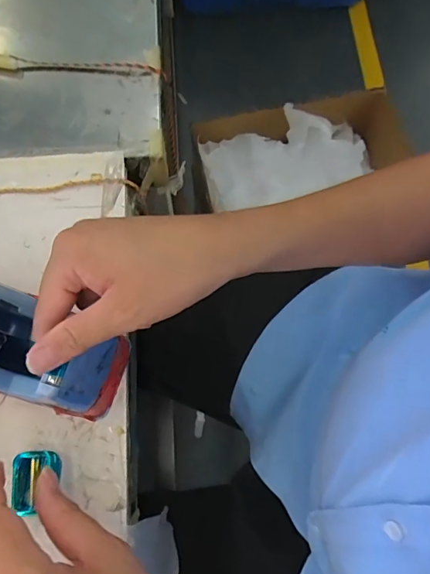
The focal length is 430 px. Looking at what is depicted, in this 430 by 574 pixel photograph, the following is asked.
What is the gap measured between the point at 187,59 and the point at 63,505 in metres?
1.689

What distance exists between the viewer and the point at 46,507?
0.246 metres

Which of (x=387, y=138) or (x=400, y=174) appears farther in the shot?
(x=387, y=138)

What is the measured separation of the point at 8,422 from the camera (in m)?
0.345

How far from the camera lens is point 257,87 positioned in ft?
5.759

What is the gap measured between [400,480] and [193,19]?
1619mm

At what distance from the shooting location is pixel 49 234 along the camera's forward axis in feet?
1.308

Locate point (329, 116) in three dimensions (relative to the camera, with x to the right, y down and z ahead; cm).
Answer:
(25.4, -38.0, 99.5)

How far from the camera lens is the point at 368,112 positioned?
98.8cm

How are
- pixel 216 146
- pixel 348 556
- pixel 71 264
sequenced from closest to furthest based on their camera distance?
pixel 71 264 → pixel 348 556 → pixel 216 146

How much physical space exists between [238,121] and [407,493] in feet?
2.735

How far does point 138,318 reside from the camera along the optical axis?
0.252m

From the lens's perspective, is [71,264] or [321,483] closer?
[71,264]

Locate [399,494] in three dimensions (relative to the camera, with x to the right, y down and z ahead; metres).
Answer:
(0.105, 0.119, 0.248)

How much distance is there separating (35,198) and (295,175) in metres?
0.620

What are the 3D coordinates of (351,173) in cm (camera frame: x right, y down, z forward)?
(28.0, -23.3, 91.7)

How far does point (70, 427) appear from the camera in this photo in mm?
344

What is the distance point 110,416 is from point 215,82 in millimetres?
1647

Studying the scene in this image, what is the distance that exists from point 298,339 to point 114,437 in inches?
8.29

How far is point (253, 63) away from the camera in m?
1.658

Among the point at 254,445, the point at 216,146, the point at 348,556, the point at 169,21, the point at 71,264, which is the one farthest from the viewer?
the point at 169,21

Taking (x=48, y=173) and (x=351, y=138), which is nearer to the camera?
(x=48, y=173)

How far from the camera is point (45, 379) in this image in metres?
0.266
